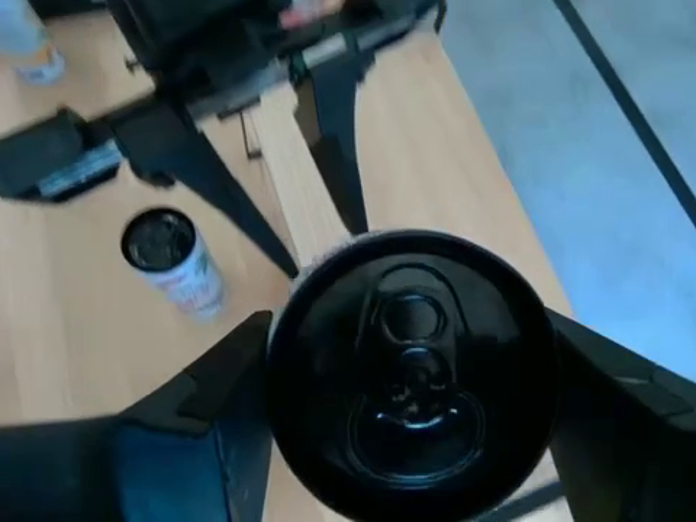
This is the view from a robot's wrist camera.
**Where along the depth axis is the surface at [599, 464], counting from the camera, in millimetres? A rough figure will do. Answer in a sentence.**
The distance between the lens and the surface at [599, 464] is 76 mm.

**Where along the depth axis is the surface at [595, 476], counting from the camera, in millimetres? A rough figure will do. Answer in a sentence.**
The distance between the lens and the surface at [595, 476] is 78 mm.

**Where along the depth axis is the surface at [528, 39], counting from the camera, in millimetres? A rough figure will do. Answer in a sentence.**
The distance between the lens and the surface at [528, 39] is 1664 mm.

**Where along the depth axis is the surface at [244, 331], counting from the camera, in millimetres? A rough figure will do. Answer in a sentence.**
The distance between the lens and the surface at [244, 331] is 94 mm.

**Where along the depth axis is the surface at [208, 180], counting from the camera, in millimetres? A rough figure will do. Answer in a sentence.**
The distance between the lens and the surface at [208, 180] is 186 mm.

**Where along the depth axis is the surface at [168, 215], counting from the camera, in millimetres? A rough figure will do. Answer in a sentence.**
The distance between the lens and the surface at [168, 215] is 363 mm.

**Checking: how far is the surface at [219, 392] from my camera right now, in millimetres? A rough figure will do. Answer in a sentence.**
From the lens, the surface at [219, 392] is about 71 mm away.

